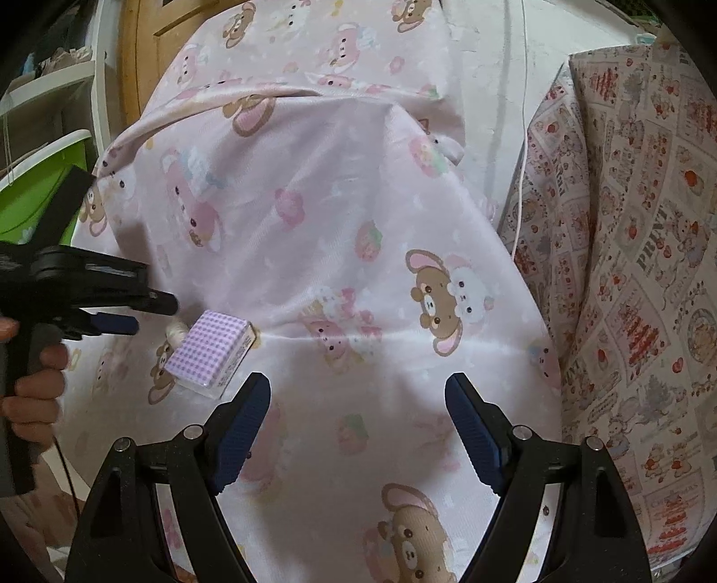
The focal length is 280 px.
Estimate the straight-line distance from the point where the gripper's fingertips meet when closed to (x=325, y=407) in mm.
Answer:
81

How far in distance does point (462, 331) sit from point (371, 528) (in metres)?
0.176

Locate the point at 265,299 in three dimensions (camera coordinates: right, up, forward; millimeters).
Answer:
(-77, 3, 218)

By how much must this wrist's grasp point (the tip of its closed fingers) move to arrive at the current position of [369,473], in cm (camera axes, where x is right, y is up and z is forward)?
(0.6, -7.5, 2.5)

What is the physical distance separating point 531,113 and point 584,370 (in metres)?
0.308

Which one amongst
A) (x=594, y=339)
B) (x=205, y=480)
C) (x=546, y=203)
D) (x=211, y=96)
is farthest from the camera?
(x=546, y=203)

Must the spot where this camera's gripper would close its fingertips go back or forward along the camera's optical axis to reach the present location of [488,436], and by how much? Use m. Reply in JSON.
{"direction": "back", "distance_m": 0.059}

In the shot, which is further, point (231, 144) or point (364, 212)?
point (364, 212)

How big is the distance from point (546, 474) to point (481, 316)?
184 mm

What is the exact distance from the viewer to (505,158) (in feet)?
0.933

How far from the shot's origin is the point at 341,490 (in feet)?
0.478

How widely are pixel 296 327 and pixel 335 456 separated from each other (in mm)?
114

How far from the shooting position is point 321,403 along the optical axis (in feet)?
0.642

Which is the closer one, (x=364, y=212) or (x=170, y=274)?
(x=364, y=212)

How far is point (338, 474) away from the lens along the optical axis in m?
0.154

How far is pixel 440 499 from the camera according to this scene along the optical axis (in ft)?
0.451

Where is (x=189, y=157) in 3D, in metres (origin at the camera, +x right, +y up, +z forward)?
(-0.116, 0.100, 0.144)

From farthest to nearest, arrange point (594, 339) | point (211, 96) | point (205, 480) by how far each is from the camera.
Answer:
1. point (594, 339)
2. point (211, 96)
3. point (205, 480)

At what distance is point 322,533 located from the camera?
122 mm

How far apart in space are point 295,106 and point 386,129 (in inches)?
2.73

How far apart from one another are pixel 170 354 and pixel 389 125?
282 millimetres

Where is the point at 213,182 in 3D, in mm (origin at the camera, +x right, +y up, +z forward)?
(-97, 80, 154)

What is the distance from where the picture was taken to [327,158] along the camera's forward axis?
0.506 ft

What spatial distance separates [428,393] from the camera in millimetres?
201

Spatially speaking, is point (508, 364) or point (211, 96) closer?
point (211, 96)

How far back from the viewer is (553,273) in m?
0.254

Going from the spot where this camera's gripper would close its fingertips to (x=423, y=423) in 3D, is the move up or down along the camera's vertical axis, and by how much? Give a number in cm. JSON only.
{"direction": "down", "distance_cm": 5.1}
